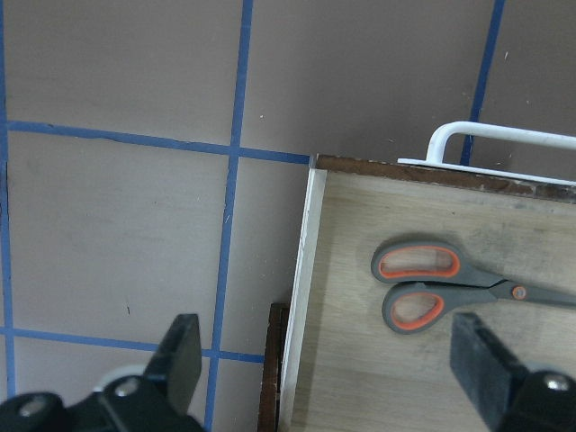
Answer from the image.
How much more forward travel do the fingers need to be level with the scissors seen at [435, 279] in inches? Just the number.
6.7

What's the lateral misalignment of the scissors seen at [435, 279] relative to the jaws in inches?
right by 3.8

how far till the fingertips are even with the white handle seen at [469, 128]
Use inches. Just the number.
5.8

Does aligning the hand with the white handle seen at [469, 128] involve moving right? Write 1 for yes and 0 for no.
1

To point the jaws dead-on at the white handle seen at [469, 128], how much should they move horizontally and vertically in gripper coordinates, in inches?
right by 4.1, up by 2.7

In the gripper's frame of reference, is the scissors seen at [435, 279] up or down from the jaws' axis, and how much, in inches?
down by 1.9

